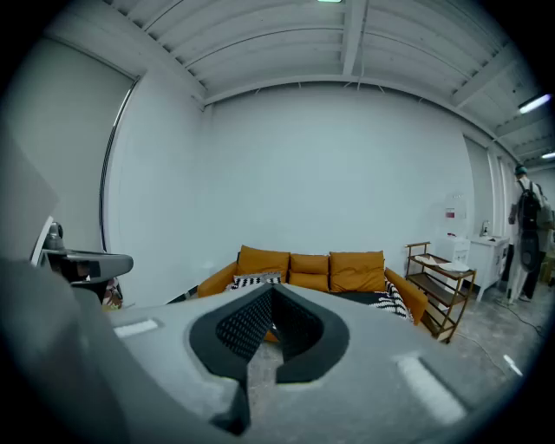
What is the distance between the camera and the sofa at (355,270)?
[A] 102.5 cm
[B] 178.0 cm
A

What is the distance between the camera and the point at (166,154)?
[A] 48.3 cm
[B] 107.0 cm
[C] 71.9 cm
B

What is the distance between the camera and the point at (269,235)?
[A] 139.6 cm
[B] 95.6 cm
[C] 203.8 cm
A

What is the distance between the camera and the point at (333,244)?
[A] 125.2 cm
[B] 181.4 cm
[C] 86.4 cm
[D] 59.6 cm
A

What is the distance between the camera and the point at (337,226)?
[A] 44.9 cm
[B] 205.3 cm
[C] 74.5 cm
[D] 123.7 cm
D

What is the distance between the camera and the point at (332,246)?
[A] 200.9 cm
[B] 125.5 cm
B

